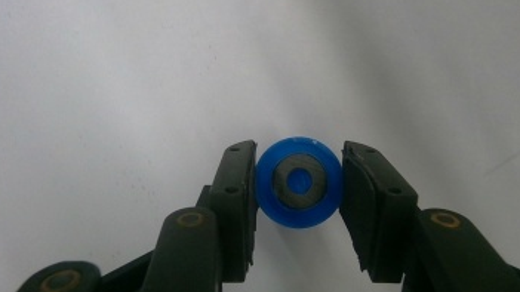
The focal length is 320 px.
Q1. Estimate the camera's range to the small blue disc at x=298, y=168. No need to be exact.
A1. It's 0.09 m away.

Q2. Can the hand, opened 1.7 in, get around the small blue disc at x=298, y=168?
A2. Yes.

